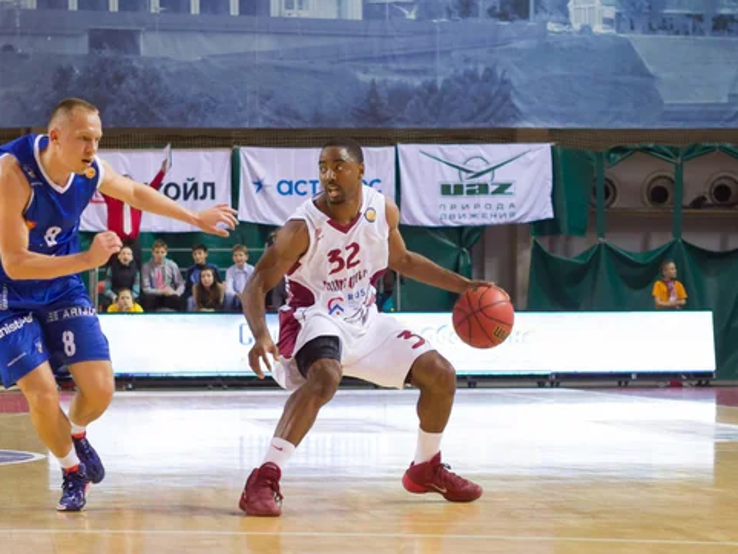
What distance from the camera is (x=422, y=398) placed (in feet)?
22.6

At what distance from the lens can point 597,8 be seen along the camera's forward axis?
20.6m

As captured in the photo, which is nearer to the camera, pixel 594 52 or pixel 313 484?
pixel 313 484

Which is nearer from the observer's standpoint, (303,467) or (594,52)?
(303,467)

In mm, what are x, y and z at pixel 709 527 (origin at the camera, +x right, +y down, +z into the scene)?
(1525, 1120, 5914)

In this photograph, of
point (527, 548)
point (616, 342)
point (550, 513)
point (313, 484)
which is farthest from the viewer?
point (616, 342)

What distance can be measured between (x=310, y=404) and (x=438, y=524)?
913 millimetres

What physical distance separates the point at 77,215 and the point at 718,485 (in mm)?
3814

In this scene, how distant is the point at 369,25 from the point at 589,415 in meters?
8.82

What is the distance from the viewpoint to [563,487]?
7.39 m

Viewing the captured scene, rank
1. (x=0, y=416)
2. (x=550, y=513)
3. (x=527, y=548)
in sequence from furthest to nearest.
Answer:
1. (x=0, y=416)
2. (x=550, y=513)
3. (x=527, y=548)

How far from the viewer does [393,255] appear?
284 inches

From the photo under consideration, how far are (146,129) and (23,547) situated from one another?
53.7 feet

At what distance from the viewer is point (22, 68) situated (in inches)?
766

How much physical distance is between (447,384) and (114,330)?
38.4 ft

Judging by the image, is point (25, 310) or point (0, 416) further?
point (0, 416)

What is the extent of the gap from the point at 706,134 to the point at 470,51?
5467 millimetres

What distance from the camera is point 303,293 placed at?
690 centimetres

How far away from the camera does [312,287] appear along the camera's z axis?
22.5 ft

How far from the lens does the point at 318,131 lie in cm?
2201

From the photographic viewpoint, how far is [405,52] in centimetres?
2016

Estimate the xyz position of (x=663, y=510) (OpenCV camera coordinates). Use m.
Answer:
(1.44, 1.14, 6.44)

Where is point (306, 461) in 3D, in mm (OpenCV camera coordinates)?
(-422, 1236, 8927)
